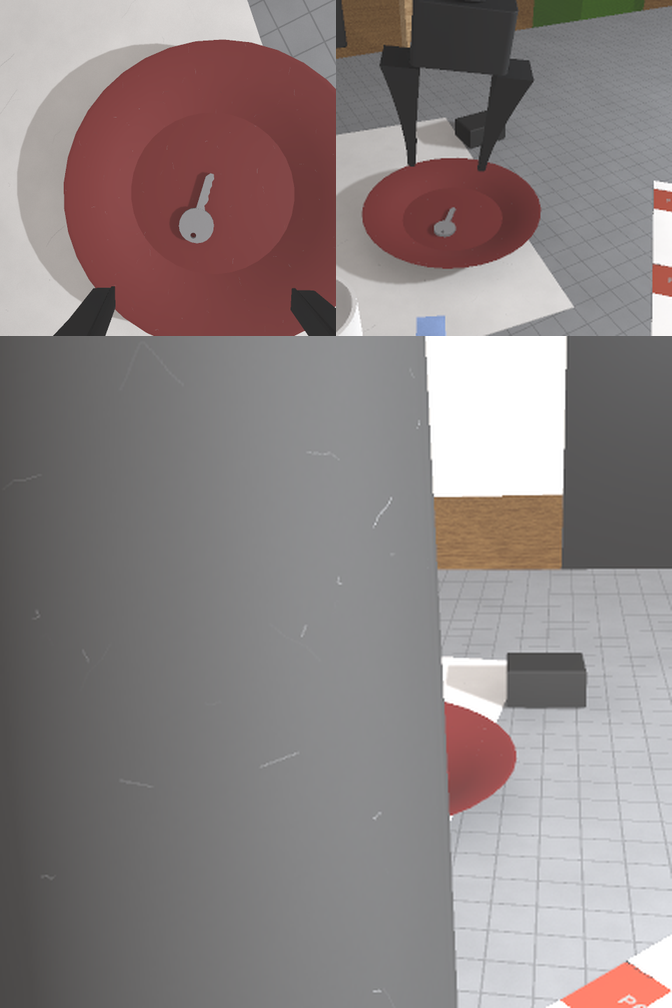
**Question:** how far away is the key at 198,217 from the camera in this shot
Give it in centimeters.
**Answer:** 17.1

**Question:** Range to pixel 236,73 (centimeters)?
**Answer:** 16.1

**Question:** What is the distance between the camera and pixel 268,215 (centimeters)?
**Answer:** 16.8

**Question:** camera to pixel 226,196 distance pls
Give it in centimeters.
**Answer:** 17.2

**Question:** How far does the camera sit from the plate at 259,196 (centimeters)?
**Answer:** 16.9

